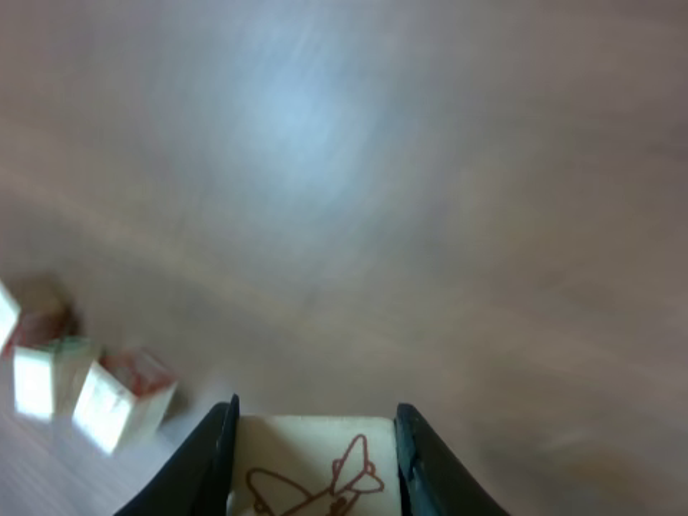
Query: what depth is the spot at 584,63 at
(Unit: centimeters) Just the number.
Result: 15.4
Query: Measure the spot at 539,489 to the spot at 565,215, straight line. (Unit: centimeters) Just the number.
Result: 9.7
Query: How far off is the spot at 539,489 from whoever took this picture? (Unit: centimeters) Just the number.
Result: 16.7
